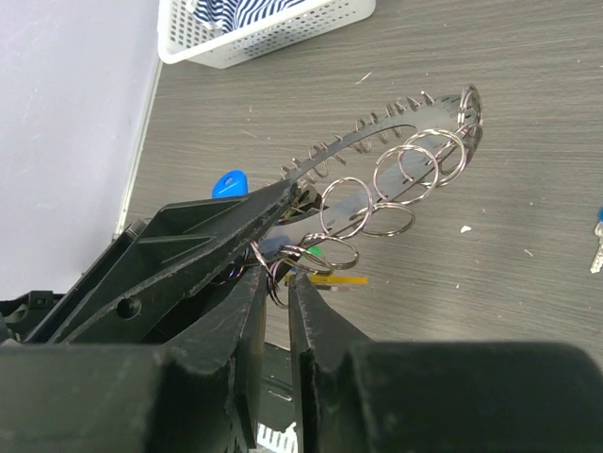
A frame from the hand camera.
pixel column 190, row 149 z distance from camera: 27.3 inches.
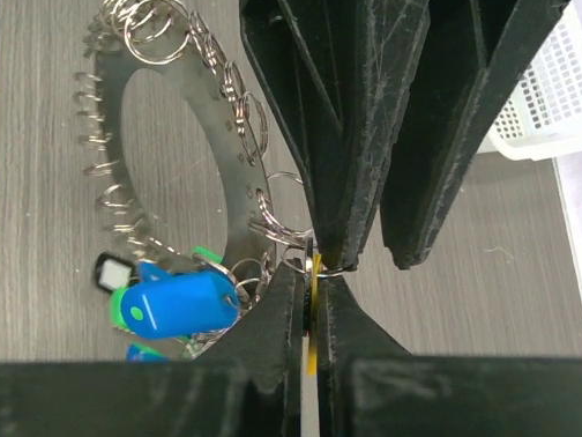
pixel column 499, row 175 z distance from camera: 25.6 inches.
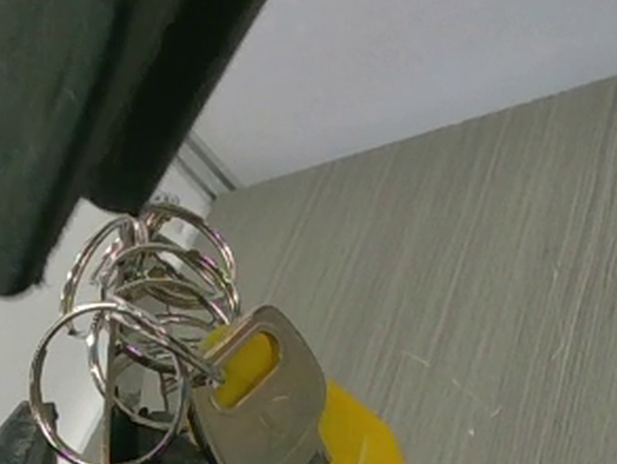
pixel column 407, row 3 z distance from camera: 29.4 inches.
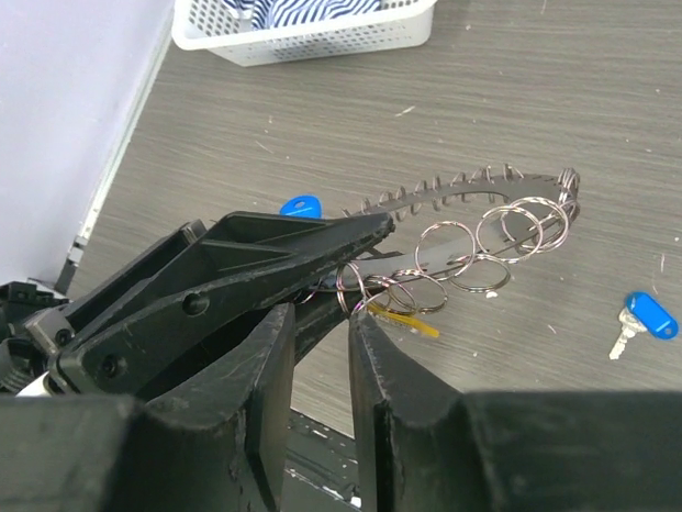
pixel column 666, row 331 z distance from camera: 16.7 inches.
